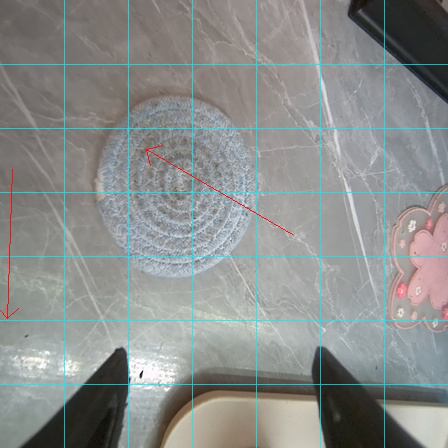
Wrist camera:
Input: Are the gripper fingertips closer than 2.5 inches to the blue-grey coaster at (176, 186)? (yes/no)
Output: no
